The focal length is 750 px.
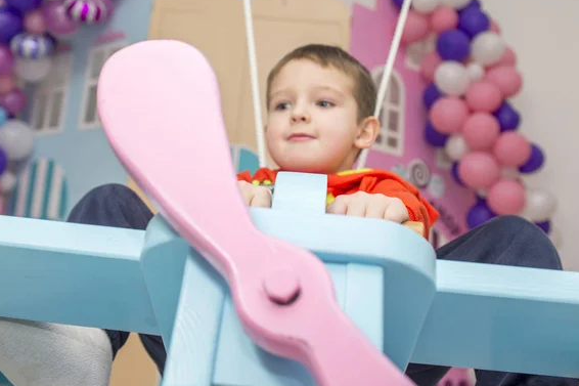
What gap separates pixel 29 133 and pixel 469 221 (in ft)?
2.98

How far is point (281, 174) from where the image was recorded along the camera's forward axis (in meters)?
0.42

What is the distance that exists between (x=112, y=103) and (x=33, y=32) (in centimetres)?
122

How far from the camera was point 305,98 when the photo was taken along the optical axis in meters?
0.84

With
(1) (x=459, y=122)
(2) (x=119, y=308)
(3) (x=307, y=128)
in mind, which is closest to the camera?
(2) (x=119, y=308)

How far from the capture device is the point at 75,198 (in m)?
1.49

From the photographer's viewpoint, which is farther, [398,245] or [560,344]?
[560,344]

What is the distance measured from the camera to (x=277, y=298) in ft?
1.09

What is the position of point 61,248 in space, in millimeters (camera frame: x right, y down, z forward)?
(-128, 31, 421)

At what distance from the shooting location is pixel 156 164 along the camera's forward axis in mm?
387

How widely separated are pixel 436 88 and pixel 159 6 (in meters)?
0.61

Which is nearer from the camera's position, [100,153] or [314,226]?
[314,226]

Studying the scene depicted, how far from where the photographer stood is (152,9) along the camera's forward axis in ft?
5.20

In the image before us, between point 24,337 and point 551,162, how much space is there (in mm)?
1307

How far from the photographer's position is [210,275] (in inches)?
14.7

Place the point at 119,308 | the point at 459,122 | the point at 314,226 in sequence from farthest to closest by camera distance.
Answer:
the point at 459,122, the point at 119,308, the point at 314,226

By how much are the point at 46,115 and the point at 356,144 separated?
0.92m

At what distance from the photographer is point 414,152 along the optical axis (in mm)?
1565

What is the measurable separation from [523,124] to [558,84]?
0.11 m

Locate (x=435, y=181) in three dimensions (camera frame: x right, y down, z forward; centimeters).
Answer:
(30, -2, 156)

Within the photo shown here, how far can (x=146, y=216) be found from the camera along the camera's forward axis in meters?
0.84

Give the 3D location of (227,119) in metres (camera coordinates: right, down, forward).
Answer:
(-0.12, -0.14, 1.47)
